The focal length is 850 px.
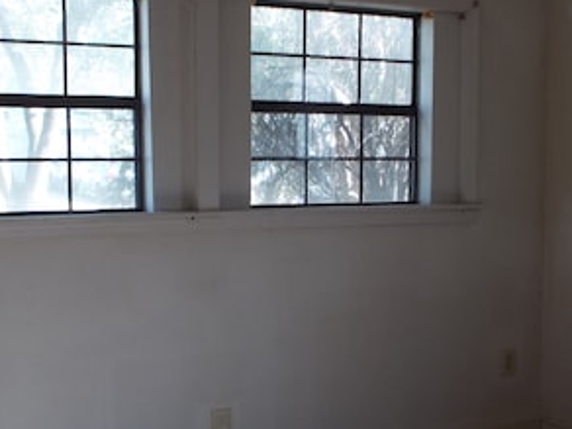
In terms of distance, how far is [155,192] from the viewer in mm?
3503

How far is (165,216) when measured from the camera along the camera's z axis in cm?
347

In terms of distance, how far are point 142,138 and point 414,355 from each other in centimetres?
166

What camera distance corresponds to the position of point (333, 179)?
3.93m

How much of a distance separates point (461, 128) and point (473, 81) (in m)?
0.23

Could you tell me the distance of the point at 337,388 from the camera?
391 cm

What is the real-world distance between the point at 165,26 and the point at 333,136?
93 centimetres

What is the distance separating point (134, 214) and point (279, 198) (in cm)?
70

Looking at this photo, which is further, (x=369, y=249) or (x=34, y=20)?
(x=369, y=249)

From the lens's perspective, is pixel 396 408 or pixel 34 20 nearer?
pixel 34 20

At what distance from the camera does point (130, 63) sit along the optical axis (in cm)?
350

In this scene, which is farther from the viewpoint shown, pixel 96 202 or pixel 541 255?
pixel 541 255

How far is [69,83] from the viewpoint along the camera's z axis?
3.39 meters

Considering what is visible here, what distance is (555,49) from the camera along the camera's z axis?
420 centimetres

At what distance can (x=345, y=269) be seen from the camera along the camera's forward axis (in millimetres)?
3877

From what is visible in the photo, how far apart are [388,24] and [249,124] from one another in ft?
2.94

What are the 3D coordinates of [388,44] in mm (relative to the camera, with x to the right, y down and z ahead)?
(491, -812, 4026)

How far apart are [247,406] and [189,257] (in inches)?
28.4

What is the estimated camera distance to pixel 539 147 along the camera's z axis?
4.29m

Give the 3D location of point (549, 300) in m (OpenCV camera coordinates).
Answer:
(1.35, 0.44, 4.32)

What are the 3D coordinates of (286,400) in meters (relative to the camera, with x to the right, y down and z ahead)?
(0.01, 0.83, 3.81)
